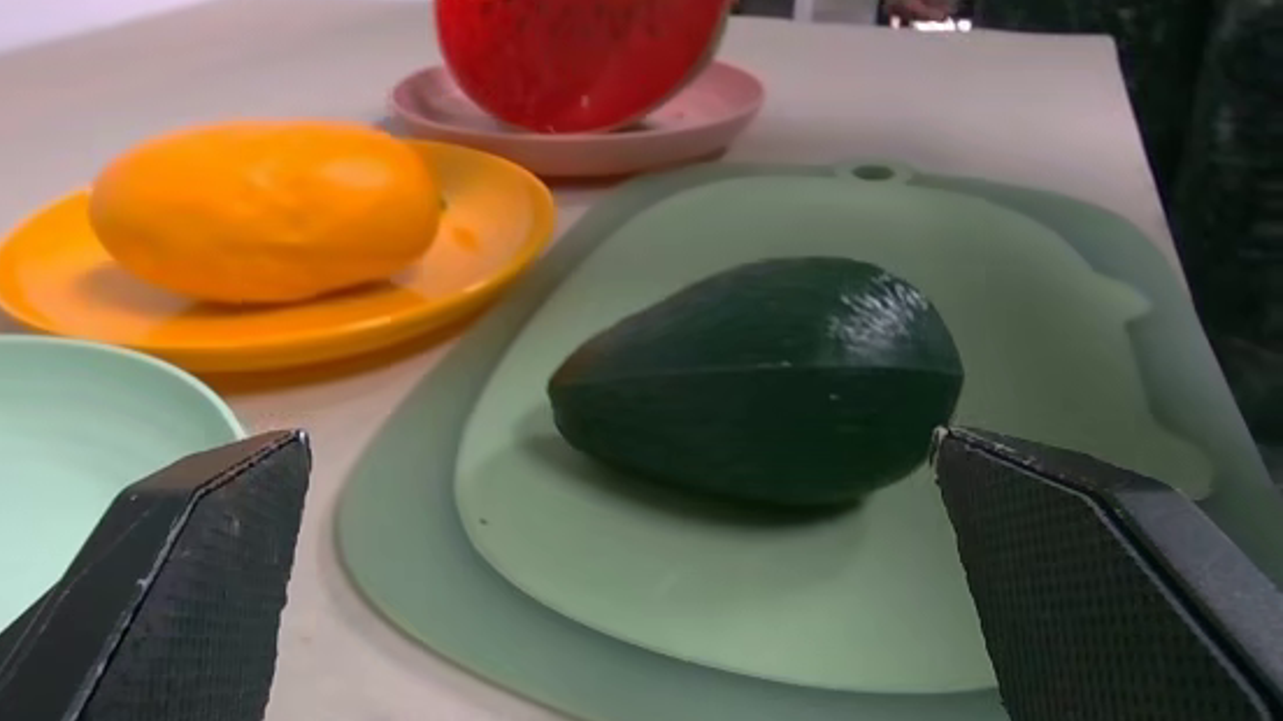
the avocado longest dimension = 91mm
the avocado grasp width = 54mm
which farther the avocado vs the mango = the mango
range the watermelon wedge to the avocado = 309mm
